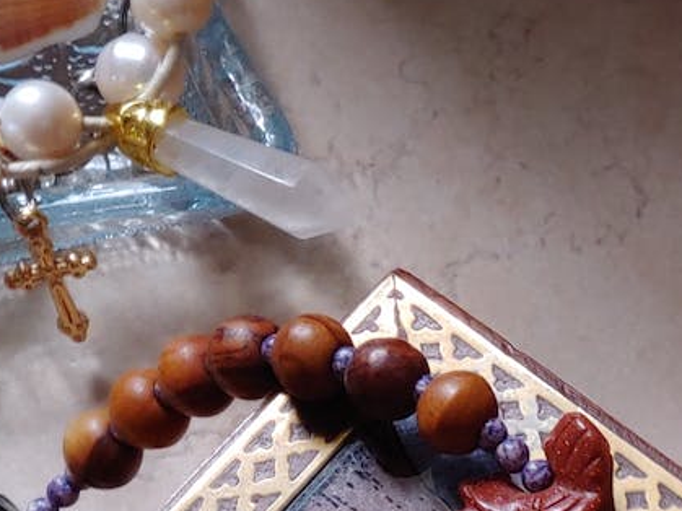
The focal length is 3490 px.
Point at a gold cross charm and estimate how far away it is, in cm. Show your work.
Pixel: (49, 266)
Opposite edges: (17, 202), (82, 337)
Apparent size = sqrt((82 - 17)^2 + (337 - 202)^2) = 150 px
Physical size: about 2.3 cm
Depth = focal length * physical size / apparent size = 3490 * 2.3 / 150 = 53.5 cm
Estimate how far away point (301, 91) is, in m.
0.567
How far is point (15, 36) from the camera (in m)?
0.550
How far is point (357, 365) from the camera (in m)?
0.493
